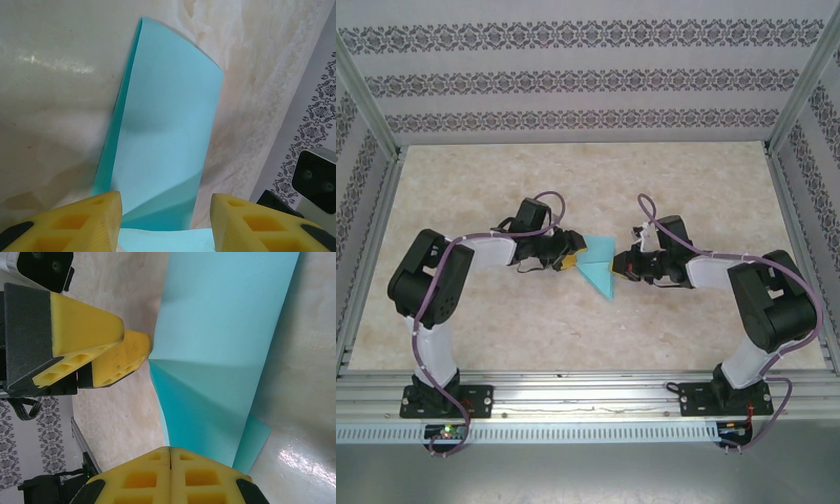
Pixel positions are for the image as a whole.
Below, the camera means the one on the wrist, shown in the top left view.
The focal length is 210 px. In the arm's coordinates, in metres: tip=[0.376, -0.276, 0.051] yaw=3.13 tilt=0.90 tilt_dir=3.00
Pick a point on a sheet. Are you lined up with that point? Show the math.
Sheet: pixel (165, 131)
Spot straight below the gripper: (122, 173)
Gap right in the picture: about 0.037 m
Gap up in the picture: about 0.008 m
Picture right, in the arm's axes = (cos(yaw), sin(yaw)) = (cos(3.13), sin(3.13)) = (-1.000, 0.012)
Picture up, in the arm's axes = (-sin(yaw), cos(yaw)) = (-0.012, -1.000)
Move = gap right * picture right + gap up * picture up = 0.037 * (-1.000, 0.012) + 0.008 * (-0.012, -1.000) = (-0.037, -0.008) m
Target = tip + move = (0.376, -0.276) + (-0.037, -0.008) = (0.339, -0.284) m
Length of the move = sqrt((-0.037)^2 + (-0.008)^2) = 0.038 m
Lined up (within 0.02 m)? 0.038 >= 0.02, so no
